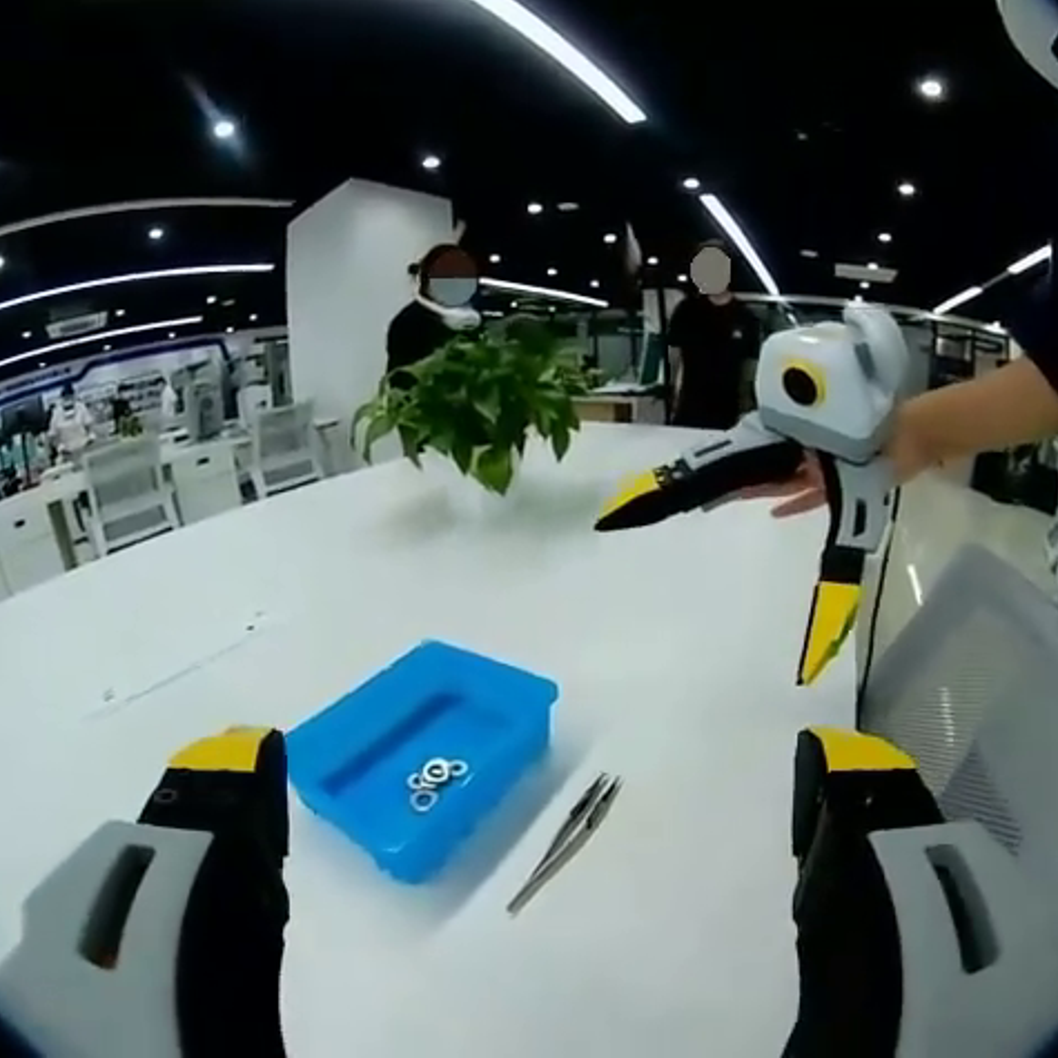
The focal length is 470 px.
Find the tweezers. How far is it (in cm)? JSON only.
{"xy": [589, 811], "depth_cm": 25.6}
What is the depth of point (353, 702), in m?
0.295
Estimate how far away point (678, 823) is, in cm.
24.0
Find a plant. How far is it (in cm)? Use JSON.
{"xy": [500, 384], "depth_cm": 67.0}
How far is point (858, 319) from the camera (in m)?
0.194
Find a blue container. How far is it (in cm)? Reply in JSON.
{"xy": [451, 702], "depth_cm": 36.1}
